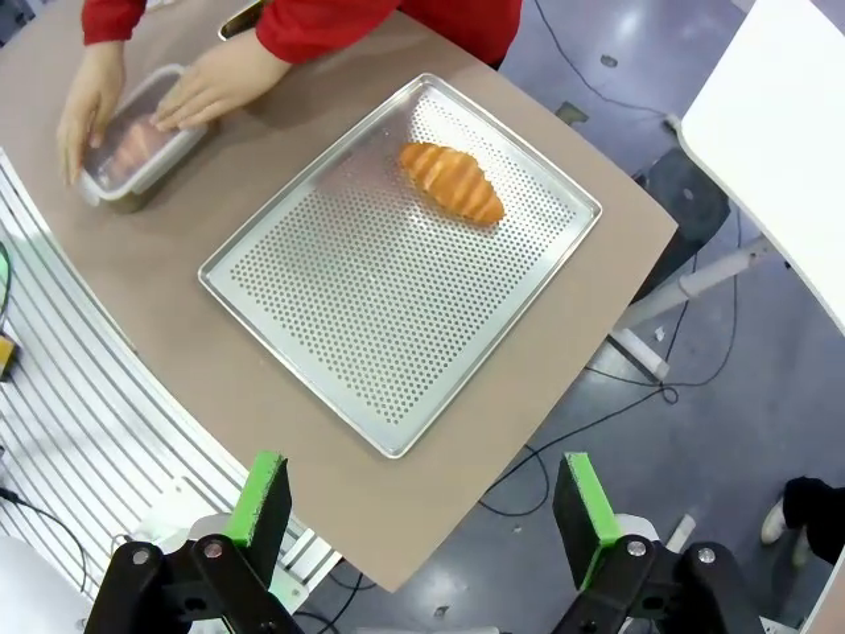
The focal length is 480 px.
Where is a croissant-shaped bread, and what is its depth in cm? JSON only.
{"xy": [450, 180], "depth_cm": 52.4}
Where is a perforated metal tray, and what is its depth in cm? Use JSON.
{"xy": [357, 304], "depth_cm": 52.4}
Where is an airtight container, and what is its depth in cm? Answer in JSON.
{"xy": [132, 156], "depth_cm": 50.1}
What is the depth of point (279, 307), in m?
0.514
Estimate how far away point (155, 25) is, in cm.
59.1
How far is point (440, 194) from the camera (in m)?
0.537
